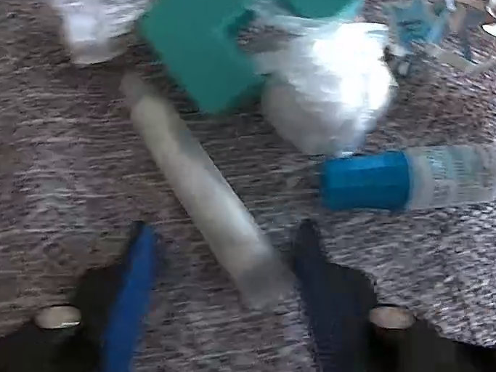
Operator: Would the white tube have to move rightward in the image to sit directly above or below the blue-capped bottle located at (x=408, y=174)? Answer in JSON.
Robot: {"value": "yes"}
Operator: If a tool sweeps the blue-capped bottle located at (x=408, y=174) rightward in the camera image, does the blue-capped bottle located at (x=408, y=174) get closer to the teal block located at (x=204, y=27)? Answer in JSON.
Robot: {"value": "no"}
